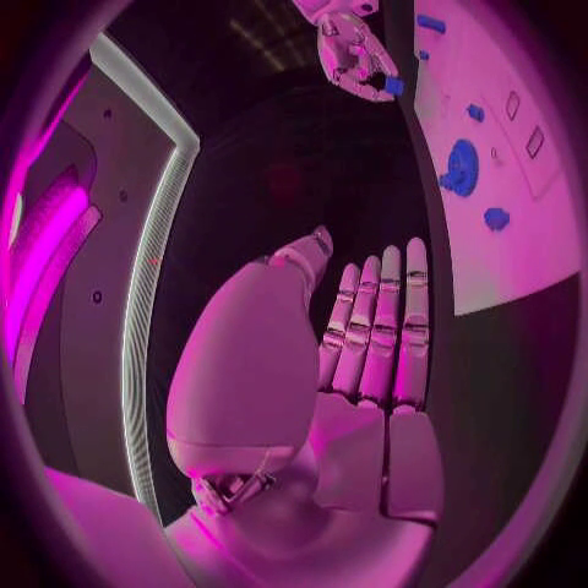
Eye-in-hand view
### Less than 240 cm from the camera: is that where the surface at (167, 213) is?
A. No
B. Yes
B

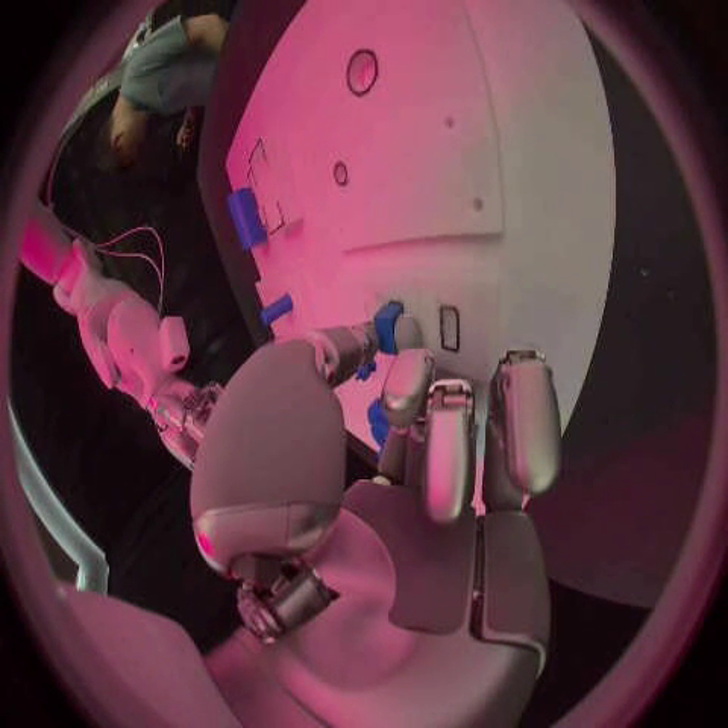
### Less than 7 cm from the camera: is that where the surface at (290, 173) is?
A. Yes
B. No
B

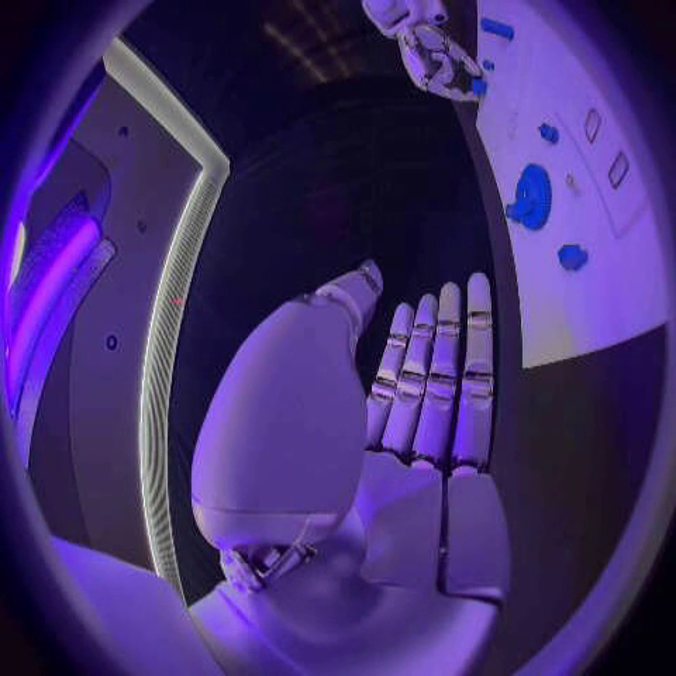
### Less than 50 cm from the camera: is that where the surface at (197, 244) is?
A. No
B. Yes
A

